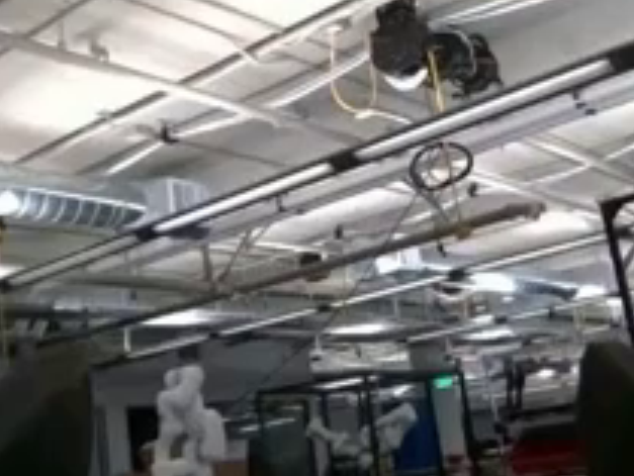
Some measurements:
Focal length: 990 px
**Question:** Which one's further back, the point at <259, 110> or the point at <86, 441>?
**Answer:** the point at <259, 110>

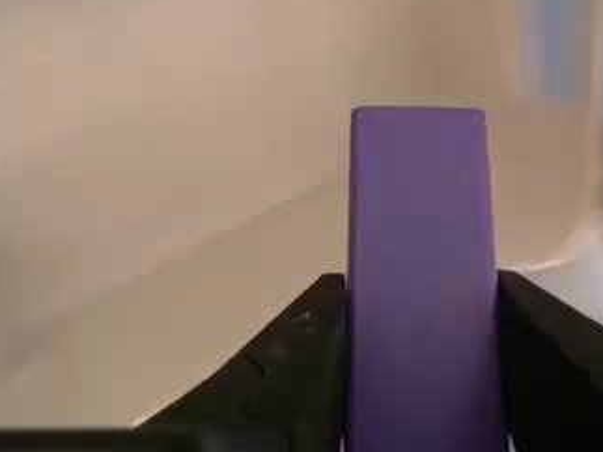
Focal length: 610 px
**Question:** Which one's further back, the point at <94, 118> or the point at <439, 398>?
**Answer:** the point at <94, 118>

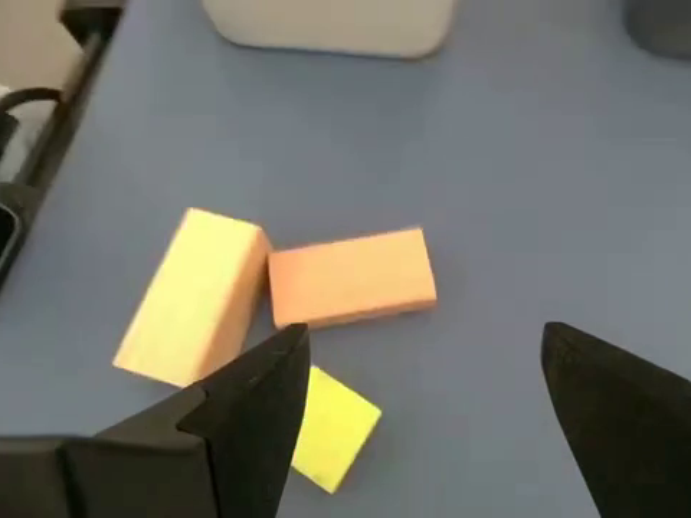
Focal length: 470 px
**Question:** Which one's further back, the point at <670, 471> or the point at <114, 78>?
**Answer:** the point at <114, 78>

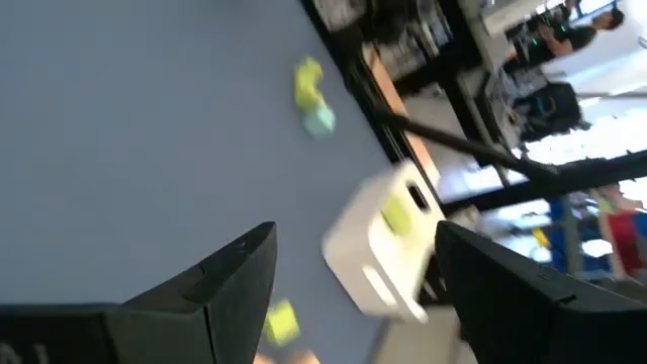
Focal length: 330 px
**Question:** Which one's further back, the point at <270, 253> or the point at <327, 282>?
**Answer:** the point at <327, 282>

